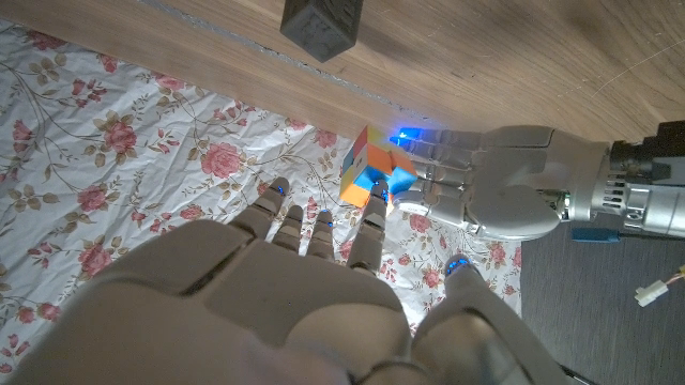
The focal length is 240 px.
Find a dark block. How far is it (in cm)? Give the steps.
Location: (321, 24)
Endpoints: (280, 31), (358, 31)
Size in the image = 358 - 280 = 78 px
Actual size: about 7.2 cm
Depth = focal length * actual size / size in the image = 240 * 7.2 / 78 = 22.2 cm
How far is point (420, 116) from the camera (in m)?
0.461
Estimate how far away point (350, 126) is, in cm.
59.1
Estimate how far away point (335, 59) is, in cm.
34.3
